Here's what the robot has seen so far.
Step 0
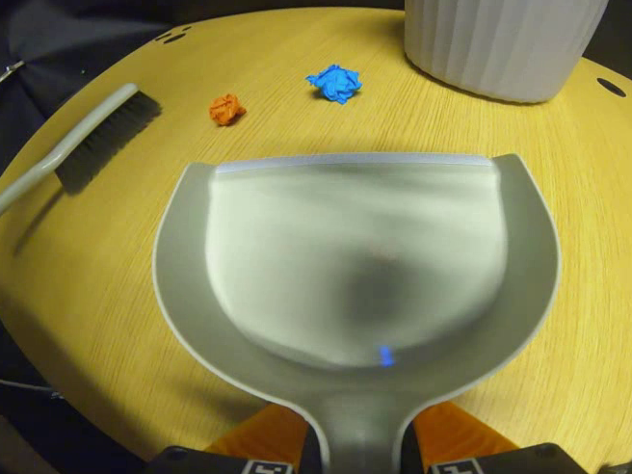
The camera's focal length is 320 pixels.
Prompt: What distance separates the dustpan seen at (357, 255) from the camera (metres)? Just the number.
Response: 0.176

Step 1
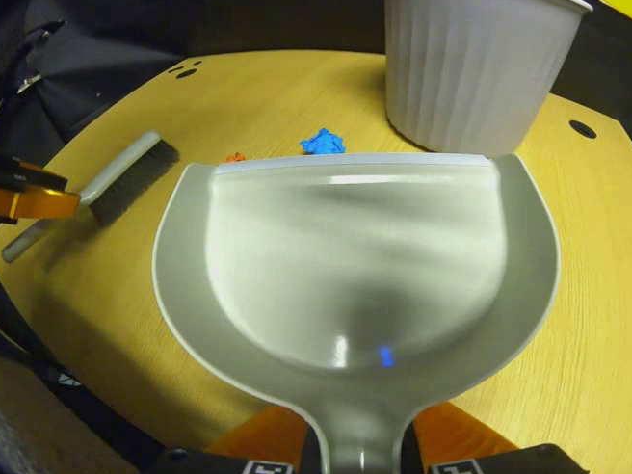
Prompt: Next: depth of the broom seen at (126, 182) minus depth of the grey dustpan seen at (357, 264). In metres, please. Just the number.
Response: 0.167

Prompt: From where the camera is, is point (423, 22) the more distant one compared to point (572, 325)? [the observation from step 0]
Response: Yes

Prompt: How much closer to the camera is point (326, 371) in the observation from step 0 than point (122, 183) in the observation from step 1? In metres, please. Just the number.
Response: 0.193

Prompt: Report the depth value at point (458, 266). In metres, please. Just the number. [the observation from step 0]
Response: 0.160

